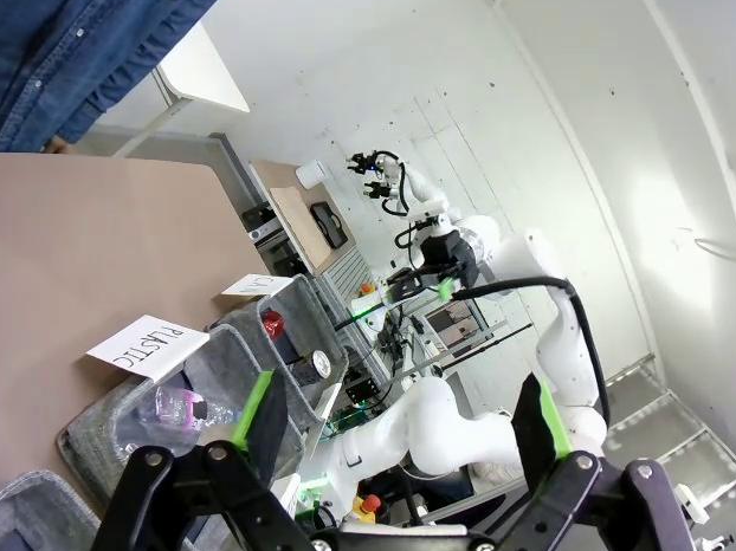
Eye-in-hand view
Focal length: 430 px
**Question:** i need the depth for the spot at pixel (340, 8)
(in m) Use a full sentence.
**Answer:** From the lens, the spot at pixel (340, 8) is about 2.61 m away.

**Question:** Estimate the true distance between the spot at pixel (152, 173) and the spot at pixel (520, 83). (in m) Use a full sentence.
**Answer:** A straight line from the spot at pixel (152, 173) to the spot at pixel (520, 83) would be 3.12 m long.

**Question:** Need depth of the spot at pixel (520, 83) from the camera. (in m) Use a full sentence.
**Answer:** From where the picture was taken, the spot at pixel (520, 83) is about 3.04 m away.

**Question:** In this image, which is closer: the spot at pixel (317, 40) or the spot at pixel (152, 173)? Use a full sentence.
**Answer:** Of the spot at pixel (317, 40) and the spot at pixel (152, 173), the one in front from the camera's view is the spot at pixel (152, 173).

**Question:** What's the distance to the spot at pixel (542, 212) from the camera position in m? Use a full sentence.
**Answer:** Measured from the camera, the spot at pixel (542, 212) is 3.21 m away.

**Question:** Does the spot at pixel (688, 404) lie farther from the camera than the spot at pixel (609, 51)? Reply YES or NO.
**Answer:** YES

